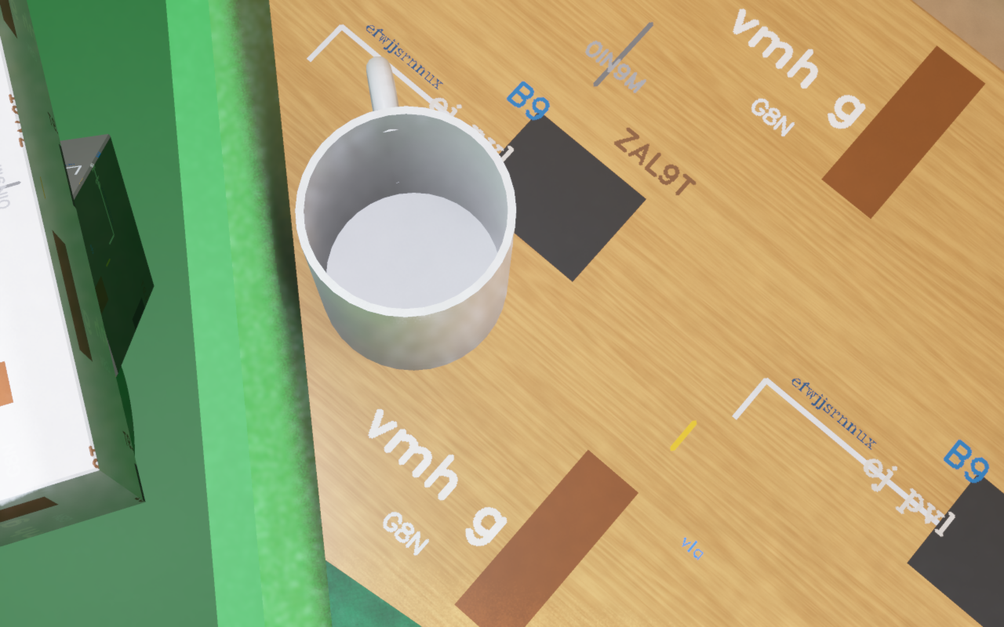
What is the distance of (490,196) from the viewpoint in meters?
0.596

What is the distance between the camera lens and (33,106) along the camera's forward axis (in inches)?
18.97

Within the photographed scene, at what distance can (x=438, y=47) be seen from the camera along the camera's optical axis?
67.0 cm

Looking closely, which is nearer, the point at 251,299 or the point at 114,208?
the point at 251,299

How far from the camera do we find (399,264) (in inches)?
25.25

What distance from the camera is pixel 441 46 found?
2.198 feet

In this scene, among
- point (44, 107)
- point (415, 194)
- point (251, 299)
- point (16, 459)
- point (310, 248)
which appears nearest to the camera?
point (16, 459)

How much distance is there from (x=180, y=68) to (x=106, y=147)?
13.8 cm

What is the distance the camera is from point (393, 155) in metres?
0.600

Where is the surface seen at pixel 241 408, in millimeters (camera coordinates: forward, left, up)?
(406, 71, -26)

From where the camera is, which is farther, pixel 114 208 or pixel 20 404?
pixel 114 208

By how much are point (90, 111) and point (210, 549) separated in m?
0.200

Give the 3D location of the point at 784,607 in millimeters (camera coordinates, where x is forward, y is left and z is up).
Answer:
(616, -117, -122)

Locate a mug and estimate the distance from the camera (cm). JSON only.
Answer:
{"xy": [407, 231], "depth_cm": 64.5}

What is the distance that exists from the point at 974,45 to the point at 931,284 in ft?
0.535

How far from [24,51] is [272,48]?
0.175m

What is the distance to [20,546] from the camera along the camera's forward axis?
60.9 centimetres

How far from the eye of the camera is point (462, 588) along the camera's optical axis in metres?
0.614
